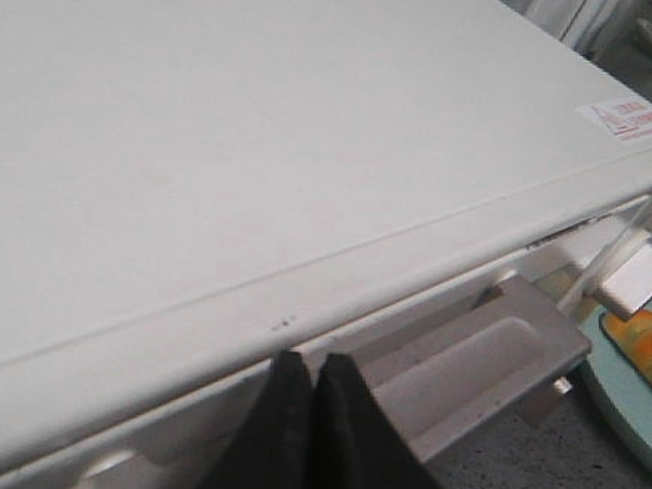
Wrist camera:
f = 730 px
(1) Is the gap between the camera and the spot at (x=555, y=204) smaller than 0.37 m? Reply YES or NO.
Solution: YES
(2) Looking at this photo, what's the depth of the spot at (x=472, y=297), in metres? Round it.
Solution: 0.18 m
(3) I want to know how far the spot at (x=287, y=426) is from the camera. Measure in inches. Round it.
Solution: 4 in
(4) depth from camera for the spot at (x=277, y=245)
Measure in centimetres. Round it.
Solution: 14 cm
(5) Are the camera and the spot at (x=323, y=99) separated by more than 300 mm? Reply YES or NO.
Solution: NO
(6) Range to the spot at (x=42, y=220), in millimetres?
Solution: 128 mm
